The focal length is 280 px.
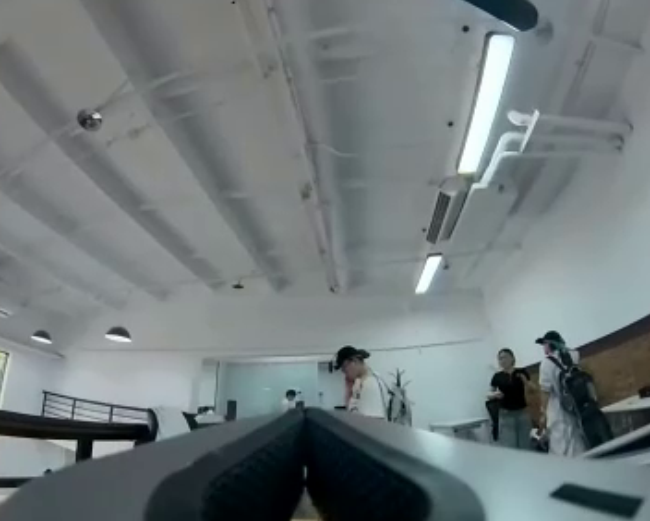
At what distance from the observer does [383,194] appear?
10.465ft

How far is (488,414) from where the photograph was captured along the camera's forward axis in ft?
12.84

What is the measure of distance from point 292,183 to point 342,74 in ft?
4.44

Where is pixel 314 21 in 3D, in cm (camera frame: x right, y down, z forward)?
(-3.4, -167.8, 162.8)

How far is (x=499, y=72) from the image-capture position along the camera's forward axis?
1.43m

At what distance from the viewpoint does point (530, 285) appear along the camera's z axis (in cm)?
352.8

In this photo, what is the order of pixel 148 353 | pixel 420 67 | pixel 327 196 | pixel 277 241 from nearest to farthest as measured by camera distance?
pixel 420 67 < pixel 327 196 < pixel 277 241 < pixel 148 353

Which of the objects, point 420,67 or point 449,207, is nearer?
point 420,67

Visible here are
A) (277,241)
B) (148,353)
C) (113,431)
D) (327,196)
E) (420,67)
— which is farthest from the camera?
(148,353)

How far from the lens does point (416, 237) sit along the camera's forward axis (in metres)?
3.90

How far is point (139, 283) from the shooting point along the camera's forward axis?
4.64m

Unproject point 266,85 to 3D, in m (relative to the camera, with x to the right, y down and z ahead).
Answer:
(-0.447, -1.430, 2.042)

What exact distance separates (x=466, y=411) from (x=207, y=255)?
16.564 ft

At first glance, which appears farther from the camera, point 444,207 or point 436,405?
point 436,405

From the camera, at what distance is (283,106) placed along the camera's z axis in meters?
2.20

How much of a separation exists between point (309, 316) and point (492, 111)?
13.832 ft

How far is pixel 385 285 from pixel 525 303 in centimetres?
238.1

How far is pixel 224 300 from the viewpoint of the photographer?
530.7 centimetres

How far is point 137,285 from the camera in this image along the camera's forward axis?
457.7 cm

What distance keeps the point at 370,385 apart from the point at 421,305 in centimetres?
350.2

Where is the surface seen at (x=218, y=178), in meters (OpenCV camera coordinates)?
(-1.204, -0.957, 3.001)

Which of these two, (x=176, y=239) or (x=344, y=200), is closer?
(x=344, y=200)

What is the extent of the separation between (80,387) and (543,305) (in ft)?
28.05
